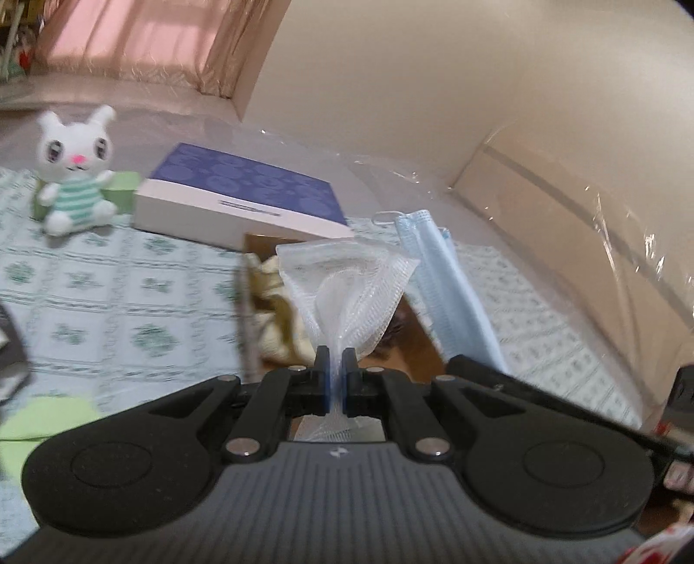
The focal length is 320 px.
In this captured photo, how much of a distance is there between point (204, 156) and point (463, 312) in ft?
1.88

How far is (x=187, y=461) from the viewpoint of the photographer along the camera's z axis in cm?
5.2

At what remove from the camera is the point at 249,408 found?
0.249ft

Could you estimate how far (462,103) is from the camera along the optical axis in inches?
55.89

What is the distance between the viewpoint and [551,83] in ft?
4.08

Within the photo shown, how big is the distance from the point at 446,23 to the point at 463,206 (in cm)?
92.2

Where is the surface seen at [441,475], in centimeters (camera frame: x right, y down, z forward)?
(2.0, 3.8, 5.1)

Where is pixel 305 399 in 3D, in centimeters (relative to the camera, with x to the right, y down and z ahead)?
(-1.1, 3.9, 9.7)

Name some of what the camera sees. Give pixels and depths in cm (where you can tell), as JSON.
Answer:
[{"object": "plastic-wrapped panel", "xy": [585, 243], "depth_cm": 110.0}, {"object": "purple-topped flat box", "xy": [243, 199], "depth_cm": 49.6}, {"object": "white mesh net cloth", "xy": [347, 286]}, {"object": "white plush bunny", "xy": [74, 174], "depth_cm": 30.9}, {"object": "green cloth", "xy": [48, 421]}, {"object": "brown cardboard box", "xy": [250, 277], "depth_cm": 34.9}]

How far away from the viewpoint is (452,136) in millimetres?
1534

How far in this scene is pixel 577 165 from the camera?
1.16 m

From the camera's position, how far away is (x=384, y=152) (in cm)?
146.1

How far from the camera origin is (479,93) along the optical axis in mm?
1409

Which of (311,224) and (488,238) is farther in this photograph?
(488,238)

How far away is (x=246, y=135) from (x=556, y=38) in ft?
5.96

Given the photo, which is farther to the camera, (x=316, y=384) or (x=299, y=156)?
(x=299, y=156)

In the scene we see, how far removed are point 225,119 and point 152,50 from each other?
37.28 inches

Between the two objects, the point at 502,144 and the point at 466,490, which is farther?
the point at 502,144
